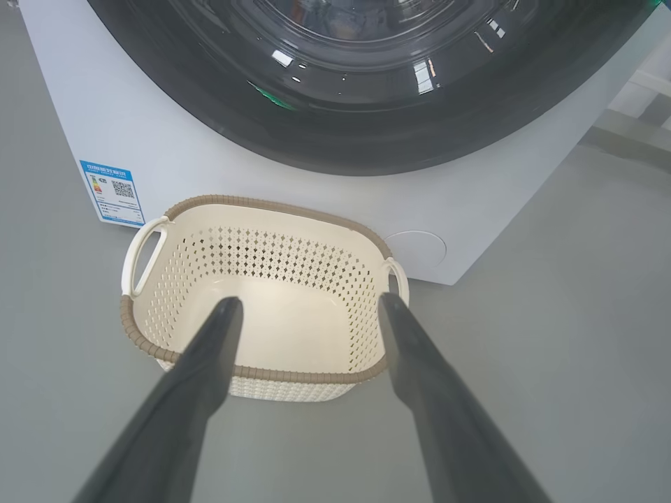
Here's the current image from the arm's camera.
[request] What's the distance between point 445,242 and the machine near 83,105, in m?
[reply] Approximately 0.485 metres
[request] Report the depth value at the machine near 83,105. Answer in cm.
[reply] Approximately 35.6 centimetres
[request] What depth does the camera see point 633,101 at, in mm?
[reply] Approximately 1129 millimetres
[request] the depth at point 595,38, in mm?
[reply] Approximately 258 millimetres
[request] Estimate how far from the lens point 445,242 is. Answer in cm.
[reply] Approximately 50.1 centimetres
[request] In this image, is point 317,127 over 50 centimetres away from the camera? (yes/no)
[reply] No
